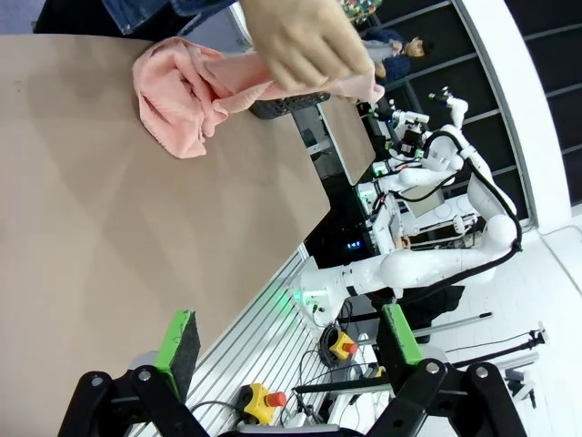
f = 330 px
Give the range difference of the spot at pixel (550, 91) relative to the spot at pixel (241, 341). I need it in centimetres. Roughly is fine.
231

Which of the spot at pixel (408, 41) and the towel located at (177, 91) is the camera farther from?
spot at pixel (408, 41)

Tell me the distance from the camera to the spot at pixel (575, 244). I need it in centimetres. Roughly is fine.
285

